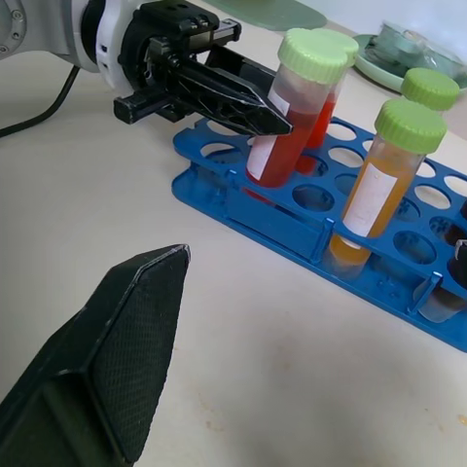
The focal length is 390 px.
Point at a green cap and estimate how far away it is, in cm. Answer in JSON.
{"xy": [405, 124], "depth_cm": 18.0}
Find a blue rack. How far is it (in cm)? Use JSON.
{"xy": [293, 224], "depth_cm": 24.3}
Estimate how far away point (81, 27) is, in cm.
22.0
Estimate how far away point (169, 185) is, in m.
0.292
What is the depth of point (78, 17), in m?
0.217
